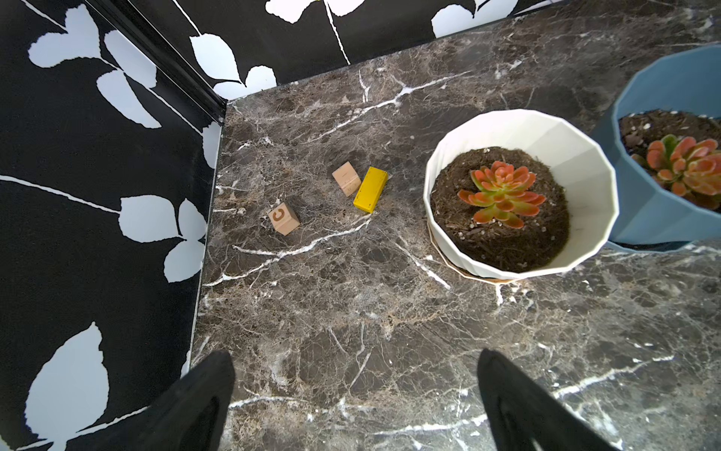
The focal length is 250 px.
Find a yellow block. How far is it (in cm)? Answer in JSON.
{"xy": [376, 177], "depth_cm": 36.1}
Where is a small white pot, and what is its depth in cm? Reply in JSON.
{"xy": [534, 132], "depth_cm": 22.9}
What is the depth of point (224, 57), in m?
0.459
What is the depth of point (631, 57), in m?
0.336
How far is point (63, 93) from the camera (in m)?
0.306
